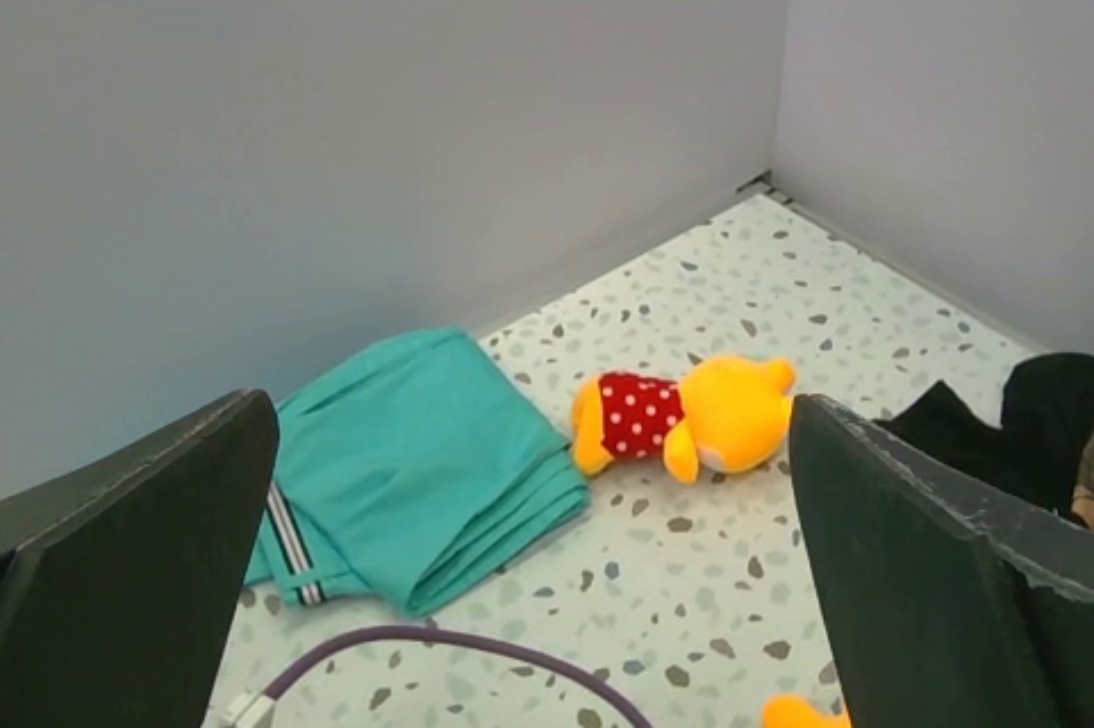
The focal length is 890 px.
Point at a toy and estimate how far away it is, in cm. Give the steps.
Location: (724, 419)
Opposite edges: (684, 378), (684, 481)
Size in the image = 481 - 378 = 103 px
Physical size ≈ 8.7 cm
Distance from the camera = focal length * physical size / size in the image = 890 * 8.7 / 103 = 75.2 cm
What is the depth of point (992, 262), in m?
0.939
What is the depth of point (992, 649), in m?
0.078
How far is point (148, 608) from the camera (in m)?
0.103
